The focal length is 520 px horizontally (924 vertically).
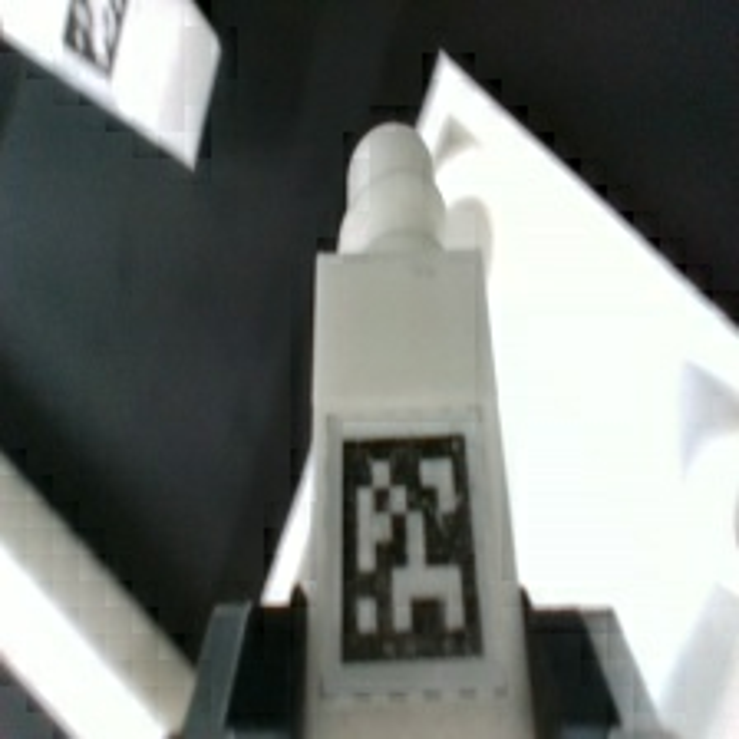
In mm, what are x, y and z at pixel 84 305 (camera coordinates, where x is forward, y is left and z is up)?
(211, 117, 13)

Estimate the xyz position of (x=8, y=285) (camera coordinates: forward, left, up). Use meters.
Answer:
(0.213, 0.150, 0.018)

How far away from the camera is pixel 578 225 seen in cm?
19.7

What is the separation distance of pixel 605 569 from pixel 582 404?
0.120 feet

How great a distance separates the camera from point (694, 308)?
0.18 metres

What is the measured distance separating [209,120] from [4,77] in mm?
86

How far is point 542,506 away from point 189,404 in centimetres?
14.1

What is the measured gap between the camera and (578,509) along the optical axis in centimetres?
20.1

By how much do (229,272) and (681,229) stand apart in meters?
0.17

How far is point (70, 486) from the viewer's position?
8.38 inches

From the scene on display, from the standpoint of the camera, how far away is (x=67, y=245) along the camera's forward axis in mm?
211

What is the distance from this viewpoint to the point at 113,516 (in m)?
0.21

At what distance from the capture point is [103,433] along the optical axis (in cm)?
21.2

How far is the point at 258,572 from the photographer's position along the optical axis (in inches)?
8.23

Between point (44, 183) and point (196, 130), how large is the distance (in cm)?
6.7

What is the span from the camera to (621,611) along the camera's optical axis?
0.658 feet

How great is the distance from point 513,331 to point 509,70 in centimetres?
5.6

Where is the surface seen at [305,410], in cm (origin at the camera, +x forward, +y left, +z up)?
(20.6, 2.8, -1.1)
